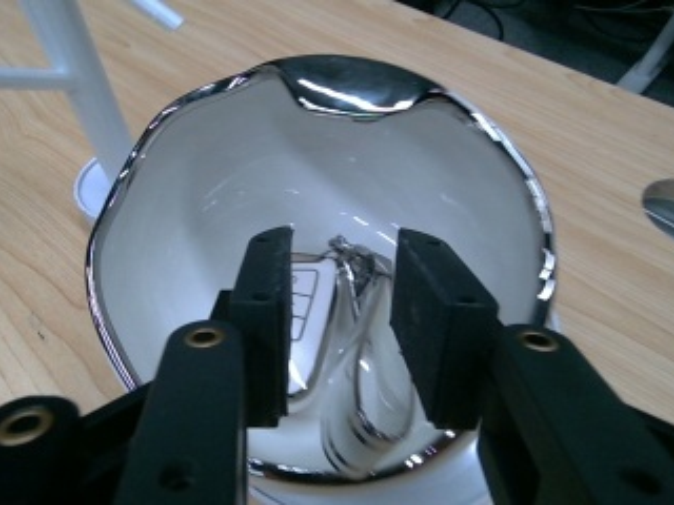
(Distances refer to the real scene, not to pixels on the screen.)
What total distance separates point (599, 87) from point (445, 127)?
0.248 metres

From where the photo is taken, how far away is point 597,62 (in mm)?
1411

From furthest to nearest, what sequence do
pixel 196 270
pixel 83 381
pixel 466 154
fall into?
pixel 83 381
pixel 196 270
pixel 466 154

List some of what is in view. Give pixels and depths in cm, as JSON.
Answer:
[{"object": "bowl", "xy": [199, 211], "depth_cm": 16.8}]

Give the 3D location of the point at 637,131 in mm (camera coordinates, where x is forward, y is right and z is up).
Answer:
(296, 186, 75)

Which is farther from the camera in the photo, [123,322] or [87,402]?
[87,402]

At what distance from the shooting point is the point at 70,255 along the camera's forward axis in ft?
0.755

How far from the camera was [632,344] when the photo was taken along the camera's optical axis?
21.4cm

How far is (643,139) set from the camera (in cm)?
29.2

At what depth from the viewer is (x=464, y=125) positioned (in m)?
0.131

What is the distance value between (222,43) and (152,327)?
0.275 m

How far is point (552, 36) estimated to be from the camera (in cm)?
148.2

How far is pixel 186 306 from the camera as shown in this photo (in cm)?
16.2

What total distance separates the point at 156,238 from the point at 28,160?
0.587 feet

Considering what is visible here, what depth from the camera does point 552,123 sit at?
0.980 ft

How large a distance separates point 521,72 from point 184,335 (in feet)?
1.083

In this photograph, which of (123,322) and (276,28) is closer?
(123,322)

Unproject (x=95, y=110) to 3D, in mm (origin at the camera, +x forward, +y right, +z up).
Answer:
(193, -106, 62)
